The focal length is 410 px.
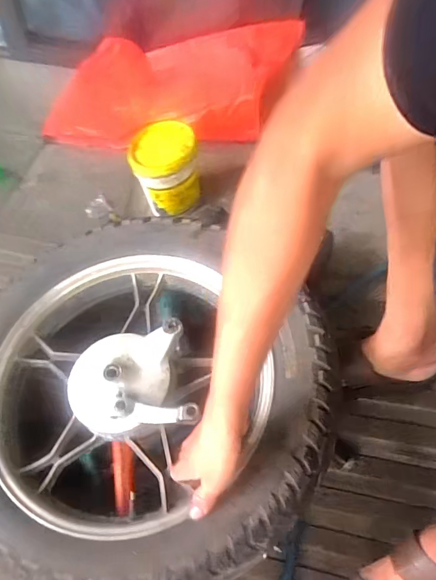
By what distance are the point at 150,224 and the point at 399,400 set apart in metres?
0.472

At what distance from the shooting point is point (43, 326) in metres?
0.654

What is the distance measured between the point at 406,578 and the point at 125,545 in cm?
34.2

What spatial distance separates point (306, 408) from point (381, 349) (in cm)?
14.6

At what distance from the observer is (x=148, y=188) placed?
2.775 ft

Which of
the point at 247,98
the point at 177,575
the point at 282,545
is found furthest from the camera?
the point at 247,98

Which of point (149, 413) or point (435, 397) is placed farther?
point (435, 397)

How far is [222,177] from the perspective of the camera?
0.958 m

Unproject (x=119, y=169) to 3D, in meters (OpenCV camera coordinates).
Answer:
(-0.215, -0.229, 0.972)

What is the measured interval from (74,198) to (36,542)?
72.3cm

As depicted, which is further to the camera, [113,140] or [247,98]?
[113,140]

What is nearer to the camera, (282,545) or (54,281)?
(282,545)

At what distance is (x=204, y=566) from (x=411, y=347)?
0.375 metres

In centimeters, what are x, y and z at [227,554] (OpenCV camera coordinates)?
(1.3, 29.4, 39.6)

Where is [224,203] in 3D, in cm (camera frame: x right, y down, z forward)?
(0.6, -14.7, 91.7)

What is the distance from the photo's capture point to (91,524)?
0.443 meters

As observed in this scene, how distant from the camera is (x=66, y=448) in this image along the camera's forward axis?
0.537m

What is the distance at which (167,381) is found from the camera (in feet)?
1.782

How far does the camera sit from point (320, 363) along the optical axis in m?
0.510

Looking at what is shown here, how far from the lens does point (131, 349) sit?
0.568m

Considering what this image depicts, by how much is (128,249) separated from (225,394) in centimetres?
36.3

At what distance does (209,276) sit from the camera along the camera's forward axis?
644 mm

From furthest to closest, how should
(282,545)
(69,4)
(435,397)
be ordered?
(69,4) → (435,397) → (282,545)
